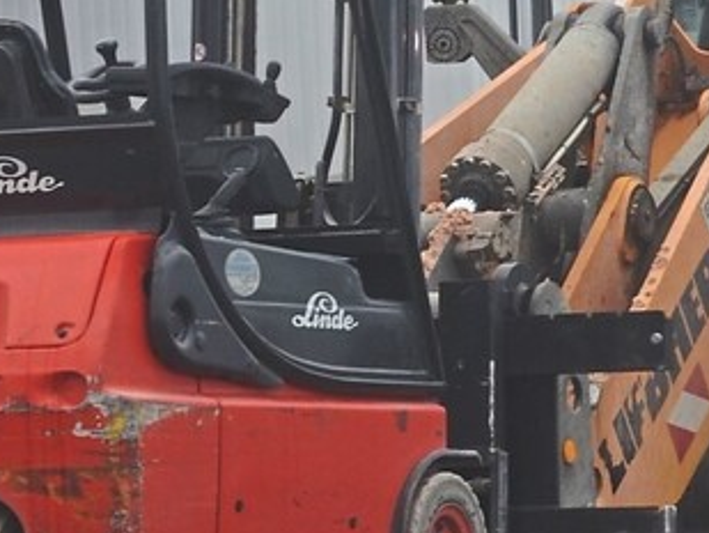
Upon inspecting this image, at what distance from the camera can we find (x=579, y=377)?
1447 centimetres

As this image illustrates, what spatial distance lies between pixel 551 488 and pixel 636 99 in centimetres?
185

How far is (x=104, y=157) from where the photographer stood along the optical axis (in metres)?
13.1

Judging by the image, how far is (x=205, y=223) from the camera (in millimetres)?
13474

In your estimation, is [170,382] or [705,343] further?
[705,343]

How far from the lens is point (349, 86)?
1470 cm

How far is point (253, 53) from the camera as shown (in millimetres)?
15529

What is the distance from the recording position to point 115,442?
489 inches

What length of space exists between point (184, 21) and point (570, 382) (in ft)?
106

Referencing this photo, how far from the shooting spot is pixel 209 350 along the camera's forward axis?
1290cm

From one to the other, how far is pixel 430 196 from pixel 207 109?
121 inches

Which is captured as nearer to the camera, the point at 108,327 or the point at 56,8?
the point at 108,327

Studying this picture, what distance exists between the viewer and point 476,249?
14878 millimetres

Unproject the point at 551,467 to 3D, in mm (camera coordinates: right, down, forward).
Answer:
(444, 452, 14396)

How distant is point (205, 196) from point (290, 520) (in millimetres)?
931

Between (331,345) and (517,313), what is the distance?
879 millimetres

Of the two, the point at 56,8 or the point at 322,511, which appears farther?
the point at 56,8

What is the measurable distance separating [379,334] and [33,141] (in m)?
1.16

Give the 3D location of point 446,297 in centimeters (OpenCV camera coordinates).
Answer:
(21, 7, 1450)

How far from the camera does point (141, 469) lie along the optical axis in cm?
1243

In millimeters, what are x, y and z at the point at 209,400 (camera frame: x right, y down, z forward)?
(-290, 269, 12819)
